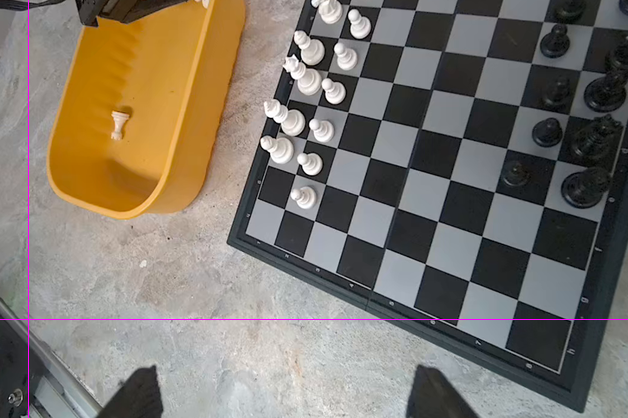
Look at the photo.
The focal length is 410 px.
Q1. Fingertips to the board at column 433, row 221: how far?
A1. ~207 mm

